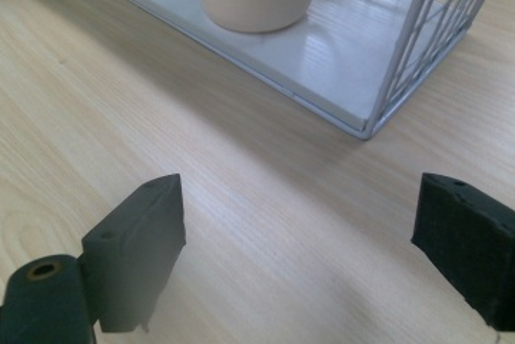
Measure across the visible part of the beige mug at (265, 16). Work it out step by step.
Real size ≈ 6.6 cm
Edge pixels: (209, 16), (302, 16)
Size in pixels = 302 - 209 = 93 px
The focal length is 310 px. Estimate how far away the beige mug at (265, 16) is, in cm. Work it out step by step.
Depth = focal length · real size / size in pixels = 310 · 6.6 / 93 = 22.0 cm
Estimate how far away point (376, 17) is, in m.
0.24
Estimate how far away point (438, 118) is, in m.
0.20
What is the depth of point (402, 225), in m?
0.15
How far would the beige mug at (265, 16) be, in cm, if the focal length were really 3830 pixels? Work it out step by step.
Depth = focal length · real size / size in pixels = 3830 · 6.6 / 93 = 271.8 cm
